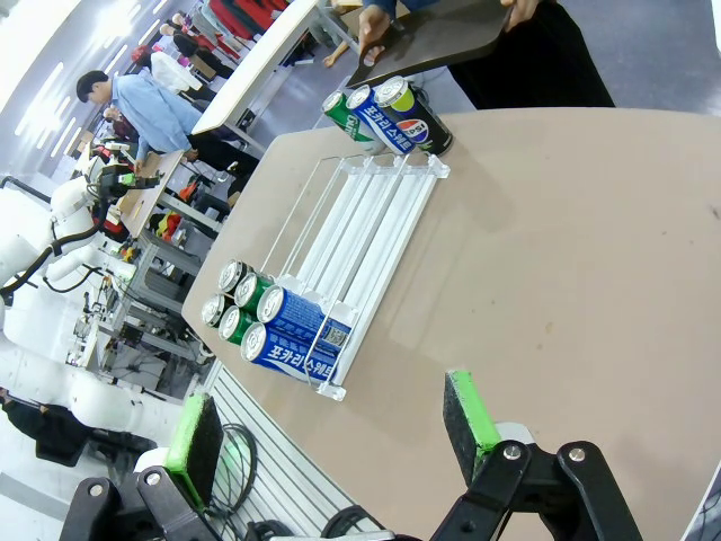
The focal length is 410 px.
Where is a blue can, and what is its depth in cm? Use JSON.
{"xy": [284, 310], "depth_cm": 49.7}
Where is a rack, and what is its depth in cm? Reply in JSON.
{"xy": [341, 262], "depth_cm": 67.0}
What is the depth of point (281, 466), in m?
0.784
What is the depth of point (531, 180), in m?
0.492
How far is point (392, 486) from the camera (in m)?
0.444
